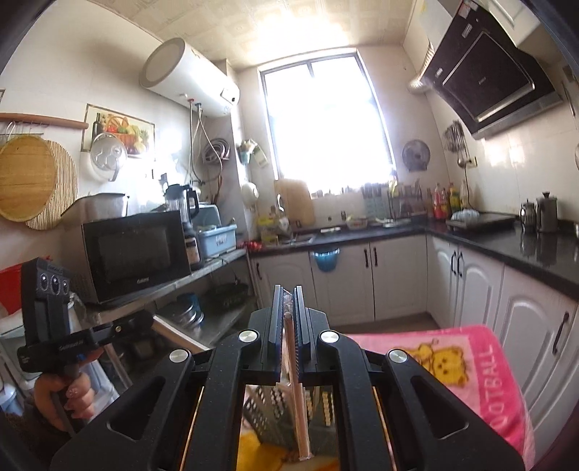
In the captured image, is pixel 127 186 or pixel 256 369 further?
pixel 127 186

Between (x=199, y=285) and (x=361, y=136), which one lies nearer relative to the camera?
(x=199, y=285)

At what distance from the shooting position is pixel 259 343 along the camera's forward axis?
7.7 cm

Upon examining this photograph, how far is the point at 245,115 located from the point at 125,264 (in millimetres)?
2004

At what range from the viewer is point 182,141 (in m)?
1.511

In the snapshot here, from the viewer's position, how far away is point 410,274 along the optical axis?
135.8 cm

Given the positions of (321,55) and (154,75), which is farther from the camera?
(321,55)

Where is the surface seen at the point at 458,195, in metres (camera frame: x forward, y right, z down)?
(1.375, 1.381, -0.344)

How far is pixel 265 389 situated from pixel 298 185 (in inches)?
72.76

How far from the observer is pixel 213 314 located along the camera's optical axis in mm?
1282

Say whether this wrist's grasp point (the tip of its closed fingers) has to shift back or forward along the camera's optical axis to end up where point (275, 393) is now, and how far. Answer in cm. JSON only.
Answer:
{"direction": "forward", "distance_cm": 20.0}

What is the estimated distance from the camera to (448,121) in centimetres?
137.4

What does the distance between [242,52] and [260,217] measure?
178.2 cm

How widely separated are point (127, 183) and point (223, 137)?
1.024m

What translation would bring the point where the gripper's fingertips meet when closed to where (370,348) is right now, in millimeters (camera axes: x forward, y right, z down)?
(408, 230, 273)

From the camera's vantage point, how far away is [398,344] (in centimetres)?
51.7

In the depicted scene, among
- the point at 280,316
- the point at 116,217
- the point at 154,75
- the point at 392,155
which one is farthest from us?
the point at 392,155

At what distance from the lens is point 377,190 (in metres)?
1.856

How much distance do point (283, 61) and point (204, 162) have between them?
150.5 cm

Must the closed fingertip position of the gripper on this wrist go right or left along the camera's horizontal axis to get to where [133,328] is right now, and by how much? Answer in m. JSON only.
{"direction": "left", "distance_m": 0.146}

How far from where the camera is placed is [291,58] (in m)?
1.881

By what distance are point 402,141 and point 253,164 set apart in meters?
1.450

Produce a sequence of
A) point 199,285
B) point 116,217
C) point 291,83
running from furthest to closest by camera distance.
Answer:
point 291,83, point 199,285, point 116,217

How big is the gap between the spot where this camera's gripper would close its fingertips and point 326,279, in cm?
141.7

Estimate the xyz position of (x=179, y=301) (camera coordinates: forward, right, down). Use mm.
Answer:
(1045, -571, 333)

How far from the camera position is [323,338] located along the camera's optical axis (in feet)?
0.253

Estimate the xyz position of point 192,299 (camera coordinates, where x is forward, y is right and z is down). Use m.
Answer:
(1.061, -0.498, 0.323)
